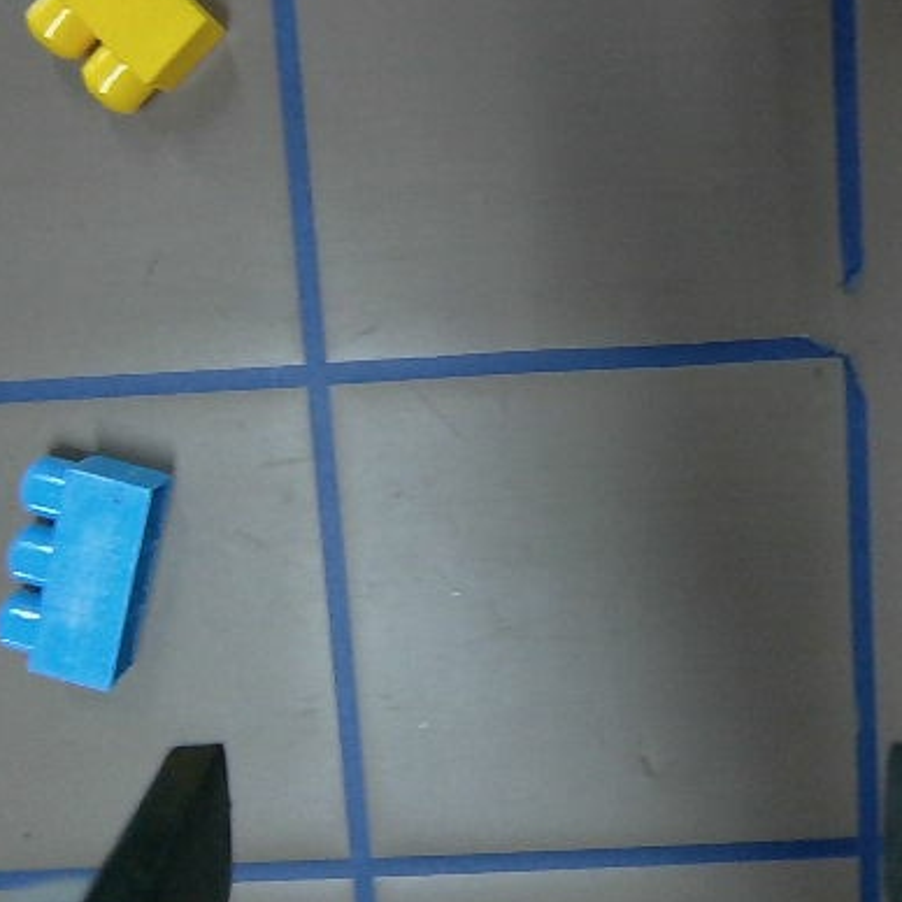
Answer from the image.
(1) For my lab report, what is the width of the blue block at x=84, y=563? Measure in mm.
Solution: 64 millimetres
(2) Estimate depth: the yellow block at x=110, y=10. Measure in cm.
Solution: 44.6 centimetres
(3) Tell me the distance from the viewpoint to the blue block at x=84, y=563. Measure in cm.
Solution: 47.4 centimetres
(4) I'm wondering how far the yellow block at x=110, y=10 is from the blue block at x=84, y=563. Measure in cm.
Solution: 23.6 centimetres
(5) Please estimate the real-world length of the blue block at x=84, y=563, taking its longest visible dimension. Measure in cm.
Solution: 10.1 centimetres
